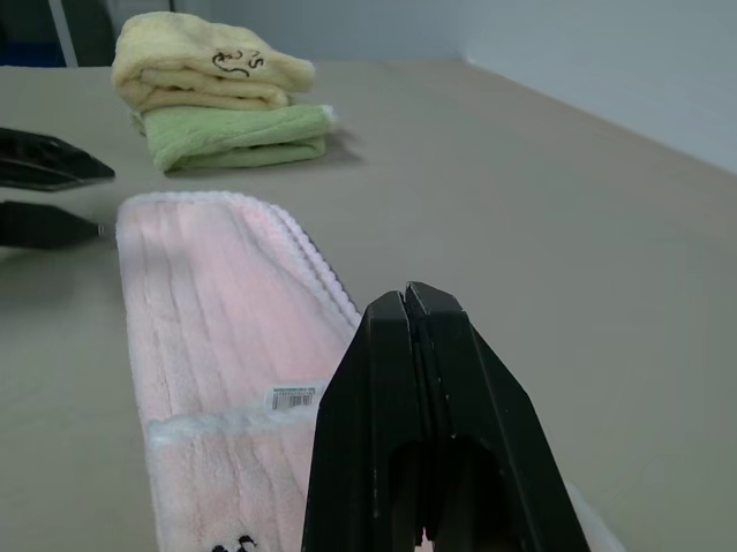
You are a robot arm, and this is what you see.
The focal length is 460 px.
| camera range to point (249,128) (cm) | 38.4 |
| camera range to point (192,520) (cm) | 15.5 |
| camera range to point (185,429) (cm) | 18.1 |
